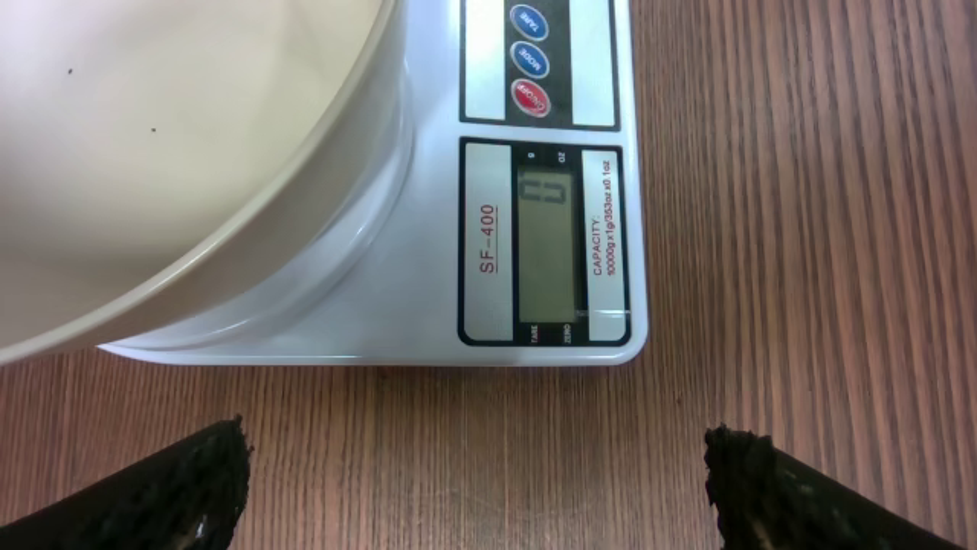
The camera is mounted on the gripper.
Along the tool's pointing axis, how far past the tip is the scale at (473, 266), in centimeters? 7.1
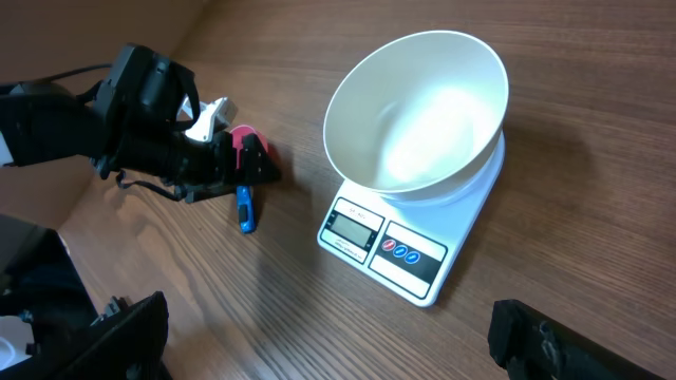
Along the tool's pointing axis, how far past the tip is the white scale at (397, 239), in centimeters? 22.4
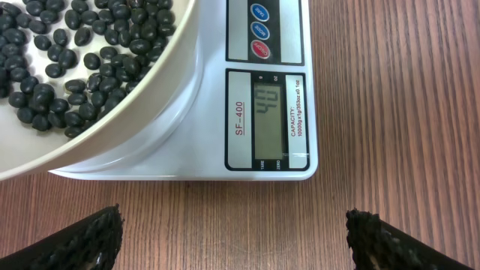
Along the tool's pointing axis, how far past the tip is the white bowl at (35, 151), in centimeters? 4.0
